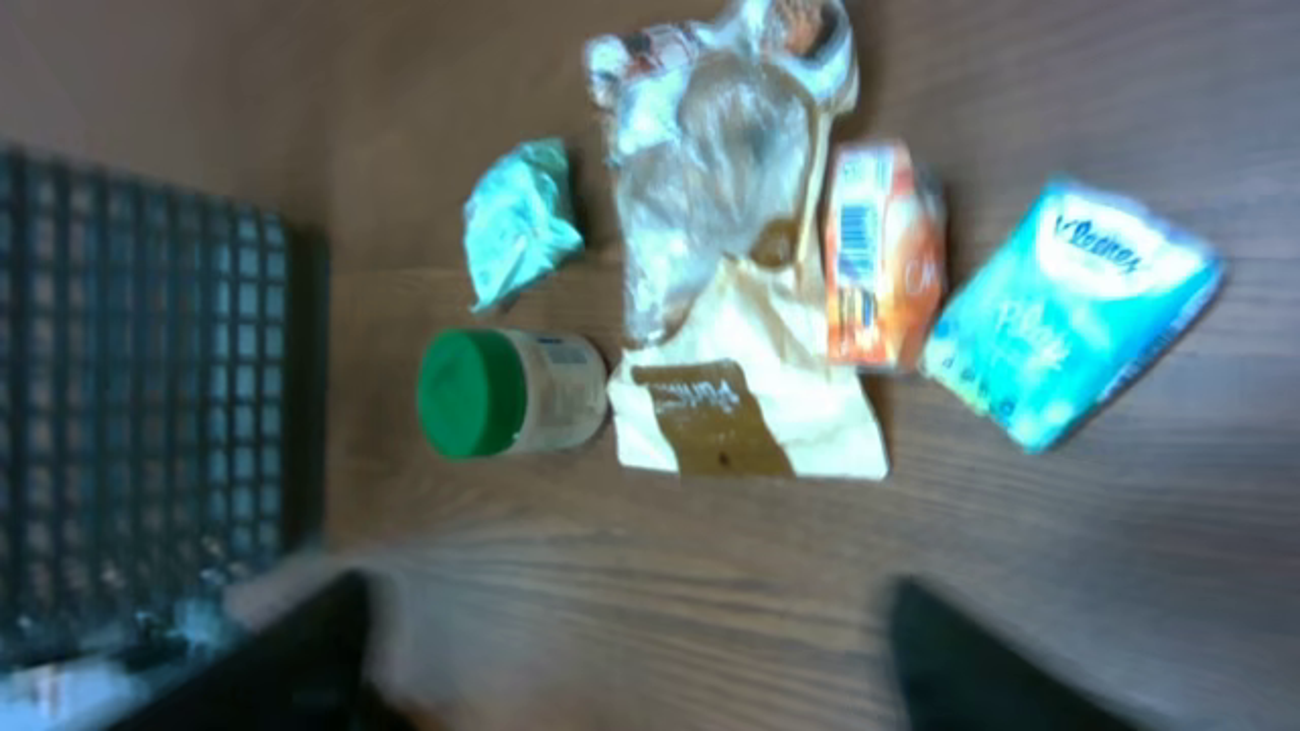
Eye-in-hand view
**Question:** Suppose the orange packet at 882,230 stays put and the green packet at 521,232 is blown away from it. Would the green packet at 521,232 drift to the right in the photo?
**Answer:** no

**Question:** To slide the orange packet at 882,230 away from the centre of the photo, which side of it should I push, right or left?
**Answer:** left

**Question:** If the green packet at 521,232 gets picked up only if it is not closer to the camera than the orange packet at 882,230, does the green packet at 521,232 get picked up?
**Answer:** yes

